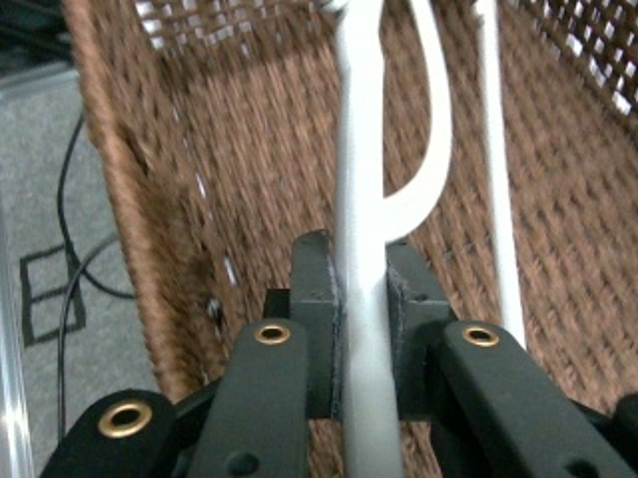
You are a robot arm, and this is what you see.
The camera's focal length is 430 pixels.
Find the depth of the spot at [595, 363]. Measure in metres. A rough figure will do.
Roughly 0.21 metres.
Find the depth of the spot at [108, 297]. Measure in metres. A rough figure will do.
Roughly 0.93 metres.
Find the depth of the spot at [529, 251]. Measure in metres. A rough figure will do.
Roughly 0.23 metres.
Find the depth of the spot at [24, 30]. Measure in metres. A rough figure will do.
Roughly 1.05 metres.
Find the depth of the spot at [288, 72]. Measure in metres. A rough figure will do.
Roughly 0.27 metres.
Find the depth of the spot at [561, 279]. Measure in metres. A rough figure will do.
Roughly 0.23 metres.
